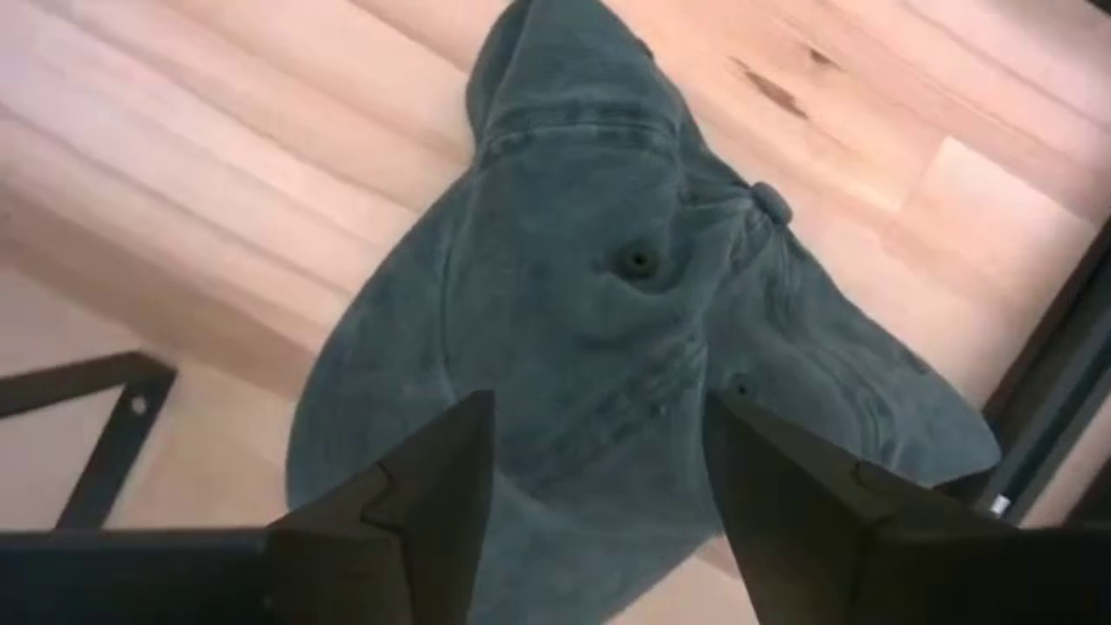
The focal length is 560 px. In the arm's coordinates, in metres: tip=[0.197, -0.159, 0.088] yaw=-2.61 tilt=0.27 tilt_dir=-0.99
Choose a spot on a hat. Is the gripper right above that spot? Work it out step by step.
Hat: pixel (603, 287)
Where the gripper would land: (589, 361)
Error right in the image ≈ 0.004 m
Error up in the image ≈ 0.022 m
Image right, in the arm's axes = (cos(yaw), sin(yaw)) = (cos(-2.61), sin(-2.61)) = (-0.862, -0.507)
Image up, in the arm's axes = (-sin(yaw), cos(yaw)) = (0.507, -0.862)
Move = error right × image right + error up × image up = 0.004 × (-0.862, -0.507) + 0.022 × (0.507, -0.862) = (0.008, -0.021) m
Goal = tip + move = (0.197, -0.159) + (0.008, -0.021) = (0.205, -0.180) m
Distance to move = √(0.008² + (-0.021)²) = 0.022 m
Lined up (within 0.02 m)? 0.022 ≥ 0.02, so no
